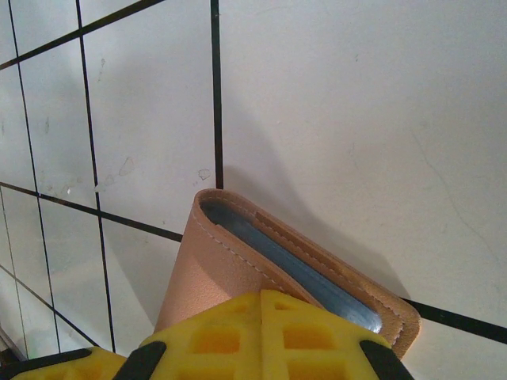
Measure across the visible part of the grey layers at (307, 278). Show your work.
Physical size ≈ 6.6 cm
Edges: (203, 203), (380, 330)
Size in pixels = √((380 − 203)² + (330 − 203)²) = 218 px
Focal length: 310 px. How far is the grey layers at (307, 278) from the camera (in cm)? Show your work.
Depth = focal length × physical size ÷ size in pixels = 310 × 6.6 ÷ 218 = 9.4 cm
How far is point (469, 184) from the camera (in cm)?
7.1
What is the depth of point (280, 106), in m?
0.10
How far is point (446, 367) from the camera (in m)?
0.08
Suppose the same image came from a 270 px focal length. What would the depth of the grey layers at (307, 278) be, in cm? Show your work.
Depth = focal length × physical size ÷ size in pixels = 270 × 6.6 ÷ 218 = 8.2 cm
